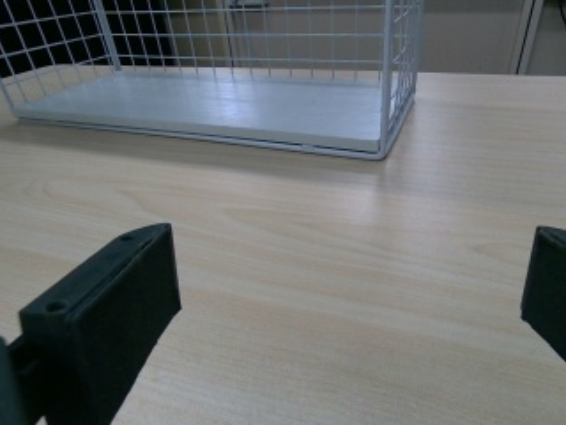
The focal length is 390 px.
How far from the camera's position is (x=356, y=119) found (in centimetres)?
33.0

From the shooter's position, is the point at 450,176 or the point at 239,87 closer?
the point at 450,176

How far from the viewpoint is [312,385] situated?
0.141 metres

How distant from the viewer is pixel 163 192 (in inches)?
10.70

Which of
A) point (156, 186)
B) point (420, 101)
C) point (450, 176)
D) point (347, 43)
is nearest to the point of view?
point (450, 176)

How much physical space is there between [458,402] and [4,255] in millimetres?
244

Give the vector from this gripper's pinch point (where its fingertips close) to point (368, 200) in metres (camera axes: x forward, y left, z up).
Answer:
(0.128, -0.037, 0.014)

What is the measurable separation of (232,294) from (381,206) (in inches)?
4.17

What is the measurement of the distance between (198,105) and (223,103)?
26 mm

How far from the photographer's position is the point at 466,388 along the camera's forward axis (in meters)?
0.132

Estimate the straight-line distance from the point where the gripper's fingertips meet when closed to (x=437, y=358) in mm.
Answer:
72

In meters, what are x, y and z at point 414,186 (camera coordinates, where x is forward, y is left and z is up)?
(0.247, -0.087, 0.017)

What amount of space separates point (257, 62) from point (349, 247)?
168.3cm

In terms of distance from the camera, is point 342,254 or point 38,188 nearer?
point 342,254

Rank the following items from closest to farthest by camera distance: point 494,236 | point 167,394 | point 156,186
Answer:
1. point 167,394
2. point 494,236
3. point 156,186

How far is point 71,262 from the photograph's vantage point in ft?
0.713

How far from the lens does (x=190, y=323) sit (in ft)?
0.566

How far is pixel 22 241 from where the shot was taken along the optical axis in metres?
0.239

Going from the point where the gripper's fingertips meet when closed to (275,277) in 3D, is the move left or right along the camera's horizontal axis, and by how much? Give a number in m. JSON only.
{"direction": "left", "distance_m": 0.021}

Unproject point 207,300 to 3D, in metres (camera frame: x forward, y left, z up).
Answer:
(0.183, 0.035, -0.041)

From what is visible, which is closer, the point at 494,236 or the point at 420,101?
the point at 494,236

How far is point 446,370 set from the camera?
139 millimetres

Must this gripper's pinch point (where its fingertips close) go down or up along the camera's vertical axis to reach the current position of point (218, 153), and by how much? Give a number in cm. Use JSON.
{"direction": "up", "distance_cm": 5.5}

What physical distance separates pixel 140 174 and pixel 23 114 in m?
0.219

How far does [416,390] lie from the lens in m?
0.134

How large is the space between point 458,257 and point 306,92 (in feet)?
0.866

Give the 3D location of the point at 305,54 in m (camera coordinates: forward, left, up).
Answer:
(1.616, -0.095, 0.668)
